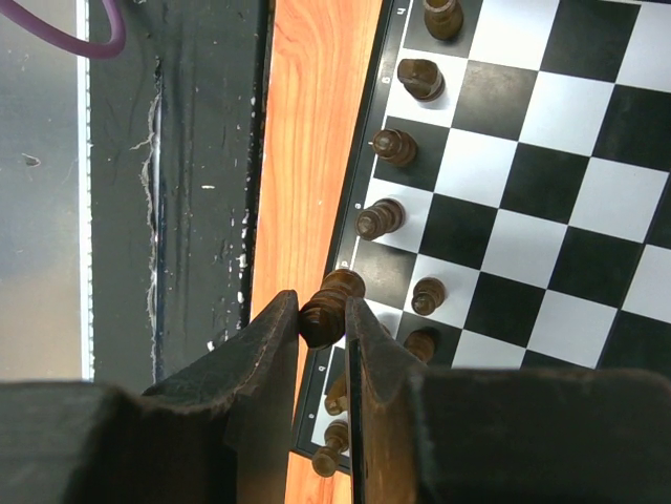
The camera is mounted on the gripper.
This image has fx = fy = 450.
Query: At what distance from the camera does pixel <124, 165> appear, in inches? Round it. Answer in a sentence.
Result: The camera is separated from pixel <124, 165> by 11 inches.
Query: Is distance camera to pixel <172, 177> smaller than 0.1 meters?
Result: No
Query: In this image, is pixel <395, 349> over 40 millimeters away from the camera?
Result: Yes
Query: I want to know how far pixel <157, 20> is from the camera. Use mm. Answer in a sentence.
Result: The camera sees pixel <157, 20> at a depth of 267 millimeters.
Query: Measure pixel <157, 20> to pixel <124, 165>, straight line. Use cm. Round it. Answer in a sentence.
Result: Pixel <157, 20> and pixel <124, 165> are 9 centimeters apart.
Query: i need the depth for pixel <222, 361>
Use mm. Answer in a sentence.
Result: Pixel <222, 361> sits 89 millimeters from the camera.
